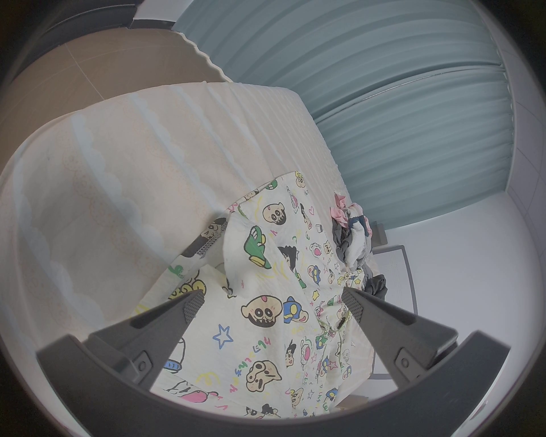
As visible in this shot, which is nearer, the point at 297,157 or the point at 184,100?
the point at 184,100

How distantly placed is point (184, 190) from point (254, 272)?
111mm

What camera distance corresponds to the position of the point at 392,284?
4.104ft

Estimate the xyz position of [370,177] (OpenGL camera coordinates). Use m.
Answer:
(1.020, 0.421, -1.326)

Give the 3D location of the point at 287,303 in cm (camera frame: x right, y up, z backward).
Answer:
(2.1, -11.6, -18.3)

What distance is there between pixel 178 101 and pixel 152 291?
0.771ft

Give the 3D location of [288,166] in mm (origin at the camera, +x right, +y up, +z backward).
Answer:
(41, 130, -355)

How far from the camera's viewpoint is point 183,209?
0.441 feet

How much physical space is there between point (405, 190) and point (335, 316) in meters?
1.730

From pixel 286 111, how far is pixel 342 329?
2.596 feet

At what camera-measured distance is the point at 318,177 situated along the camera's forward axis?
541 millimetres

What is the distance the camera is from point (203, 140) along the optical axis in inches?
6.90

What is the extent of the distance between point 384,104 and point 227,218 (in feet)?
4.743

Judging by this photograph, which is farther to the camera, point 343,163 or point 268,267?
point 343,163

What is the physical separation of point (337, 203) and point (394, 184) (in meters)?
1.203

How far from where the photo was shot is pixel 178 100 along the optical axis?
0.501 feet

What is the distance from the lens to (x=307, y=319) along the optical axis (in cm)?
20.0

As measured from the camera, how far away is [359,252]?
0.508 m

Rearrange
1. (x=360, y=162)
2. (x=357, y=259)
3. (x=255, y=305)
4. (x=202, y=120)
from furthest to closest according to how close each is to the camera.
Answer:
(x=360, y=162), (x=357, y=259), (x=202, y=120), (x=255, y=305)

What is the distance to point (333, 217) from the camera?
536mm

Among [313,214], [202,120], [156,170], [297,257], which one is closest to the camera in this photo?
[156,170]

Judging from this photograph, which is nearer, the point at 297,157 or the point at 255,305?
the point at 255,305

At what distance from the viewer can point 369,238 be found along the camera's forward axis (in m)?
0.584
